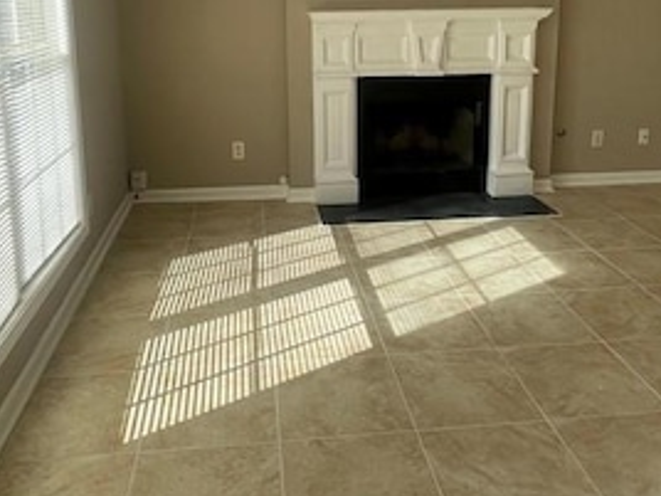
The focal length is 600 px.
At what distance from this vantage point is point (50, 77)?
2.50 metres

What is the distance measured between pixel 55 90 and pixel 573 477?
2448mm

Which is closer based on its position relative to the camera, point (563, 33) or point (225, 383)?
point (225, 383)

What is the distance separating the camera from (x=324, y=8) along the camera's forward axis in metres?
3.83

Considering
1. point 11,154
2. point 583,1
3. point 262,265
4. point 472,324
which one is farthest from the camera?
point 583,1

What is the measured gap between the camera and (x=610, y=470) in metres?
2.08

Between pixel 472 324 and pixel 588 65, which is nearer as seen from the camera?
pixel 472 324

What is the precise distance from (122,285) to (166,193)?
124cm

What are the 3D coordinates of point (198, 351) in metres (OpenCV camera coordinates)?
(-0.55, 0.39, 2.63)

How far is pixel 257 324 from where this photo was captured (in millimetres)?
2819

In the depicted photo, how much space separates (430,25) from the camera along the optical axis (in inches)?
152

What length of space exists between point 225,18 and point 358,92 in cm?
105

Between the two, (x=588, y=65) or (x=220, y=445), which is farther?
(x=588, y=65)

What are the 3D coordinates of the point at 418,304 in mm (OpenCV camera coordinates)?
(405, 226, 3002)

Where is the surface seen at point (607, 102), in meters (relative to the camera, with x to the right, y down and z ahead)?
(2.03, -1.10, 4.40)

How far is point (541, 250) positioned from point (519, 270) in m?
0.33

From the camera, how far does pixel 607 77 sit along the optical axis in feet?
14.2

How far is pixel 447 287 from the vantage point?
10.4 feet

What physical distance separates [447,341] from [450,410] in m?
0.44

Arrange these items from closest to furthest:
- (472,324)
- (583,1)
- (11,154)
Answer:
(11,154) → (472,324) → (583,1)

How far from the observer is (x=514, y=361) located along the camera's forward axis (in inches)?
102

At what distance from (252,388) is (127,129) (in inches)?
92.8

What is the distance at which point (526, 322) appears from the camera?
2.86 m
